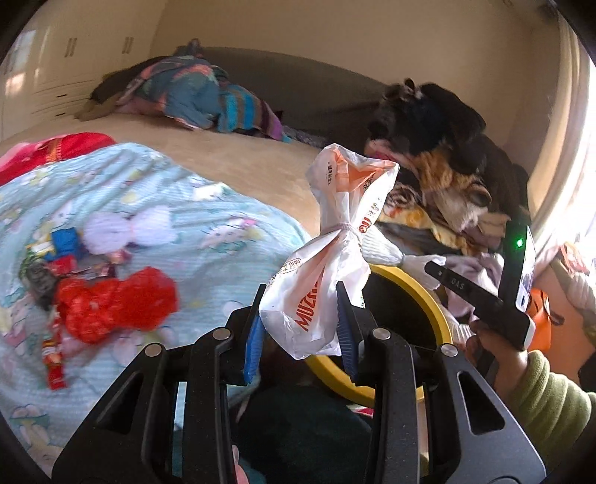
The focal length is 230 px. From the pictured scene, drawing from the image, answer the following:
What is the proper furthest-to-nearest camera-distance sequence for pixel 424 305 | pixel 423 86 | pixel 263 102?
pixel 263 102 → pixel 423 86 → pixel 424 305

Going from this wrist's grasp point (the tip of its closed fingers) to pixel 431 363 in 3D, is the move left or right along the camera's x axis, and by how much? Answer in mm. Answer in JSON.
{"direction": "right", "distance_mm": 48}

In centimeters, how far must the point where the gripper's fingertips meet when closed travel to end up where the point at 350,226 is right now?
5.7

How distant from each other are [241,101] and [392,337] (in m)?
1.238

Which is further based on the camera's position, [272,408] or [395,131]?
[395,131]

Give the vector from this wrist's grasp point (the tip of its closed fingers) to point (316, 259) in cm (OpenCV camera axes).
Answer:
(1.1, -2.2, 0.4)

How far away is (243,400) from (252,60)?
202.3cm

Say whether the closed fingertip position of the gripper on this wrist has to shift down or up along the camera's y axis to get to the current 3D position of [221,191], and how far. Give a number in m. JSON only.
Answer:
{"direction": "up", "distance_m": 0.132}

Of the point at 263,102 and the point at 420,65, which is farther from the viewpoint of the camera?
the point at 420,65

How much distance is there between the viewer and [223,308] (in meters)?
0.241

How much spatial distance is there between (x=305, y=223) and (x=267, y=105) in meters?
0.924

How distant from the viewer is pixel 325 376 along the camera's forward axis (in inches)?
7.93

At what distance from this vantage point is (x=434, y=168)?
2.715 ft

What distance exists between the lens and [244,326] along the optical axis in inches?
3.43

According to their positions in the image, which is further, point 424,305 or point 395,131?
point 395,131

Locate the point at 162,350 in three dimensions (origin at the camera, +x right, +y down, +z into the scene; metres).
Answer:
(-0.049, 0.041, 0.064)

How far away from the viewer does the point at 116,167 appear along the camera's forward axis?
1.281 feet

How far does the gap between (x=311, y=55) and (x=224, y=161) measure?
1.456m

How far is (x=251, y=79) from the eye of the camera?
1445 mm

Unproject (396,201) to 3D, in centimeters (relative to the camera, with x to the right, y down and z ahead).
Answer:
(44.1, -15.7, 95.1)

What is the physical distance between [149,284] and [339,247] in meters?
0.176

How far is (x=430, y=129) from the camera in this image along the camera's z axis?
0.831 m

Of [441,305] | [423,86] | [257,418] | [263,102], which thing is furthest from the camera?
[263,102]

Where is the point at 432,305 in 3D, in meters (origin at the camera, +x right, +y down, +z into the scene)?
(0.236, 0.120, 0.341)

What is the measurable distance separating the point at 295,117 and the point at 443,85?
3.989ft

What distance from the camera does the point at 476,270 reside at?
0.609m

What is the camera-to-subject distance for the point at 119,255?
0.217 meters
